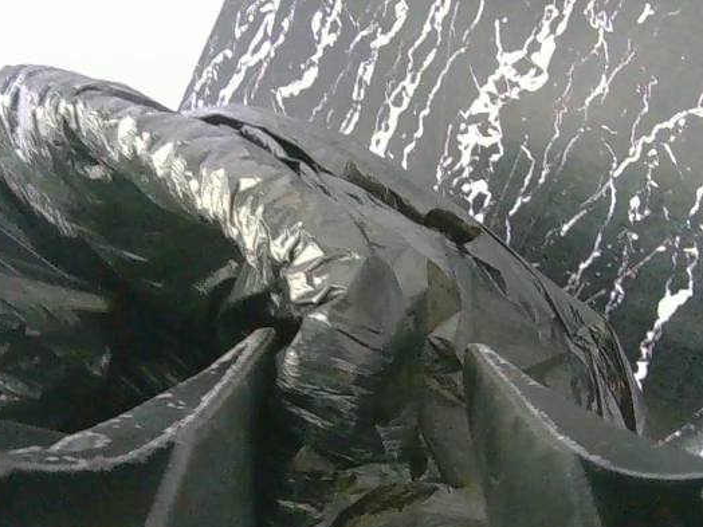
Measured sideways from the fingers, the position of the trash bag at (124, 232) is 11.8 cm left.
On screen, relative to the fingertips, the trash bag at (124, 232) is higher.
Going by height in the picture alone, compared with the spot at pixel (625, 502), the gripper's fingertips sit higher.
